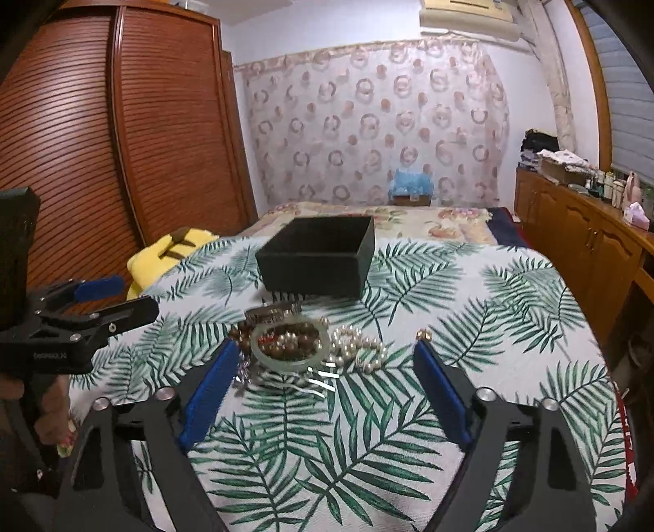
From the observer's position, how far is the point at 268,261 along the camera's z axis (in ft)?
0.984

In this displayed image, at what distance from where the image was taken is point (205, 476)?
5.02 inches

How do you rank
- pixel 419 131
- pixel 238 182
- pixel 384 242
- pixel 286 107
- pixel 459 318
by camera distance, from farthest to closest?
1. pixel 286 107
2. pixel 419 131
3. pixel 238 182
4. pixel 384 242
5. pixel 459 318

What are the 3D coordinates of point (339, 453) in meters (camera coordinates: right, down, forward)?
(0.010, 0.123, 0.144)

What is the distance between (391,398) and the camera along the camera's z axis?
0.582ft

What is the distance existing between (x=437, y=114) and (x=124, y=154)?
2113 mm

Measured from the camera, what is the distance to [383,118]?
1765 mm

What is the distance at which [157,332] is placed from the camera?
282 millimetres

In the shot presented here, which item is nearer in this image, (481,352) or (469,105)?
(481,352)

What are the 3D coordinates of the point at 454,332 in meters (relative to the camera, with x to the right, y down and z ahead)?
(0.128, 0.056, 0.223)

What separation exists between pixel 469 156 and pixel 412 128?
0.532 metres

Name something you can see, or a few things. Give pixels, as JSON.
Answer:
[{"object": "small ring", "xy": [423, 335]}, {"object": "pale green jade ring", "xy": [290, 347]}, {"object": "pearl string", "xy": [360, 347]}]

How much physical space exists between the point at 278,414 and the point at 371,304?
0.517ft

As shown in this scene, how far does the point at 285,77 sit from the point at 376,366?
2.445 metres

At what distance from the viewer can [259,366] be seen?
22.3 centimetres

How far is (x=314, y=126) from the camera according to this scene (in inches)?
76.19

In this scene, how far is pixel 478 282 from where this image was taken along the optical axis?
0.281 m

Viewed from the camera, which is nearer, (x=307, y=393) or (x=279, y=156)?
(x=307, y=393)
